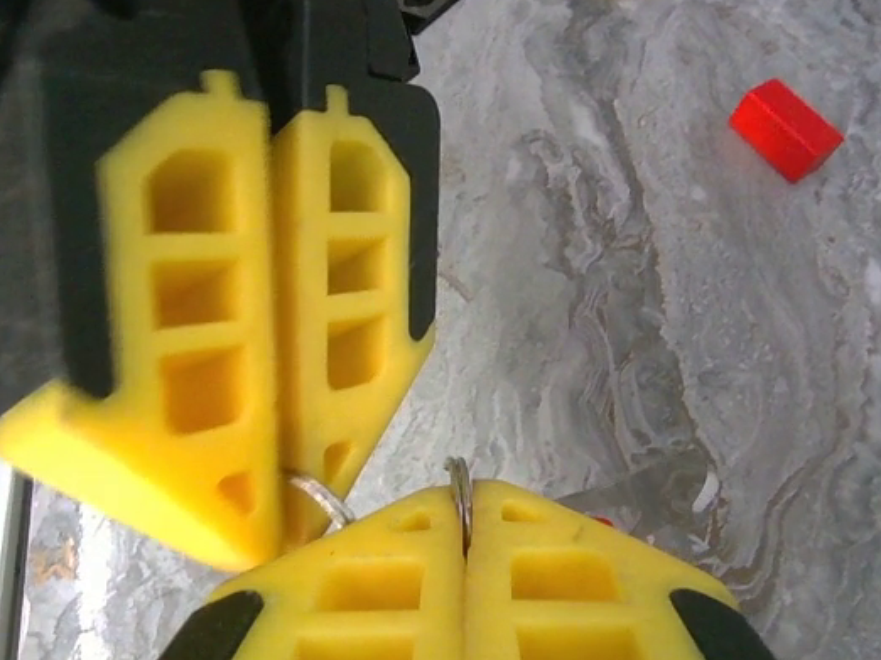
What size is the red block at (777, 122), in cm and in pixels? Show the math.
Actual size: about 6.3 cm
Endpoints: (746, 93), (820, 163)
Apparent size = sqrt((820 - 746)^2 + (163 - 93)^2) = 102 px
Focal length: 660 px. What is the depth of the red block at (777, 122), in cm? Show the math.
Distance from the camera = focal length * actual size / apparent size = 660 * 6.3 / 102 = 40.8 cm
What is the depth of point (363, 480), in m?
0.294
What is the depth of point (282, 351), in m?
0.089
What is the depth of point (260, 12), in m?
0.093
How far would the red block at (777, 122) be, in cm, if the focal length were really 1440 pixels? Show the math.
Distance from the camera = focal length * actual size / apparent size = 1440 * 6.3 / 102 = 88.9 cm
